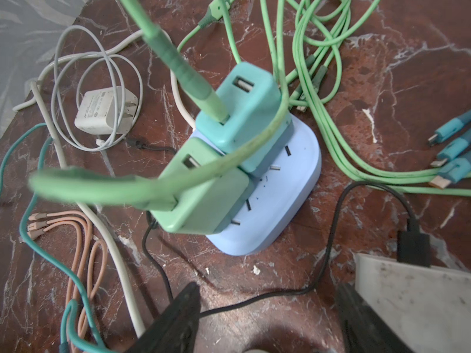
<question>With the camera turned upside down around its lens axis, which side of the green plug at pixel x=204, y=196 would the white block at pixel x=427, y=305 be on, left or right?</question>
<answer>Left.</answer>
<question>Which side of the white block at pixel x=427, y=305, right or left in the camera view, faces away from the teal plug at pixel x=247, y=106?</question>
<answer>Right.</answer>
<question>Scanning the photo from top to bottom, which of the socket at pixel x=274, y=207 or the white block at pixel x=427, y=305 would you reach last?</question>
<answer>The white block.</answer>
